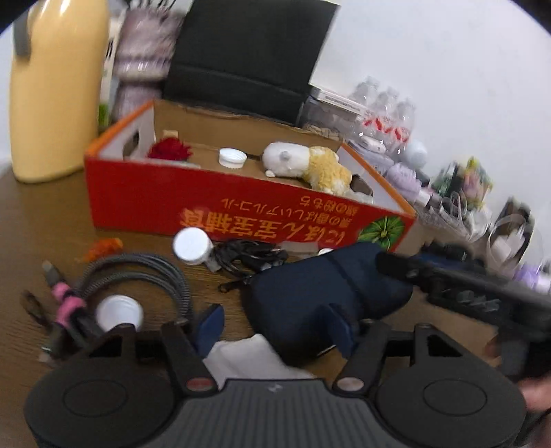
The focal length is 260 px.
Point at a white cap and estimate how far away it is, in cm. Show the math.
Location: (232, 158)
Edge pixels: (218, 157), (246, 159)
Span in the image = √((246 − 218)² + (159 − 157)²) = 28 px
Actual span ≈ 3.9 cm
Distance = focal length × actual span ÷ span in the image = 260 × 3.9 ÷ 28 = 36.2 cm
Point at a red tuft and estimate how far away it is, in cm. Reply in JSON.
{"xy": [170, 150], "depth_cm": 27.9}
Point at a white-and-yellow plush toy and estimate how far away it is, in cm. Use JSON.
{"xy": [310, 165], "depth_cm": 35.1}
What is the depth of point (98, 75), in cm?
20.0
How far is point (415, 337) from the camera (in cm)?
8.1
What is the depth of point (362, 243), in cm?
22.4
